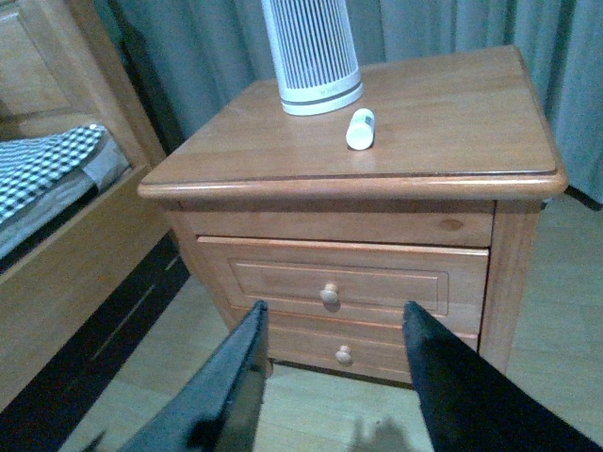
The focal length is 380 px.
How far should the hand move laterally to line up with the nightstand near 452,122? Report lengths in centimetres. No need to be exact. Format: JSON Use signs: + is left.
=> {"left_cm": -17}
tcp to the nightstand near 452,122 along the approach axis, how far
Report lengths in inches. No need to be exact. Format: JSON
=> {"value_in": 14}
